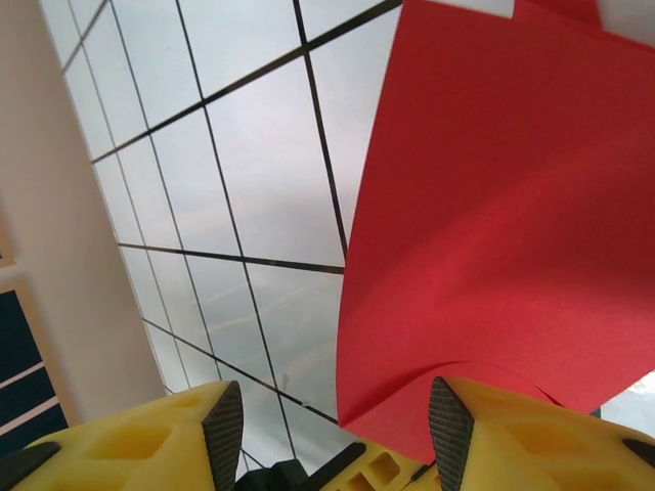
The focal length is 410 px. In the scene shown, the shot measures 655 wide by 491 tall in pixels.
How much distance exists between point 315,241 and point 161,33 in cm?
17.5

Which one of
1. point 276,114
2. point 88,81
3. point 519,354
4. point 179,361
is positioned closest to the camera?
point 519,354

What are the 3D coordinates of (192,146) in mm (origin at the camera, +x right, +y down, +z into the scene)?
(-90, -69, 271)

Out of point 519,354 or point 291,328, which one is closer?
point 519,354

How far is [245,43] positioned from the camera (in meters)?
0.198

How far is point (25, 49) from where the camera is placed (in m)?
0.504

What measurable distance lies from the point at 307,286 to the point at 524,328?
0.126 metres

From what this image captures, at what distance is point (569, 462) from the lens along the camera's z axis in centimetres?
5.7

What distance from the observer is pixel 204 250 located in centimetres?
31.0

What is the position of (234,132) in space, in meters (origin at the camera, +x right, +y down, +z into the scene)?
(-0.052, -0.067, 0.229)

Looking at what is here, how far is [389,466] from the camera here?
168mm

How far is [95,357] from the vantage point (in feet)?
1.900

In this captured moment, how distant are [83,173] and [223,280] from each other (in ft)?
1.208

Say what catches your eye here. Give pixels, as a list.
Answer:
- curved red paper (491,205)

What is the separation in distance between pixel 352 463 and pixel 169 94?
252 mm

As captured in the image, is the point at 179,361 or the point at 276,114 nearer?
the point at 276,114

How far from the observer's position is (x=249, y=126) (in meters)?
0.217

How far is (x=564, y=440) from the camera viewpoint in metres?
0.066
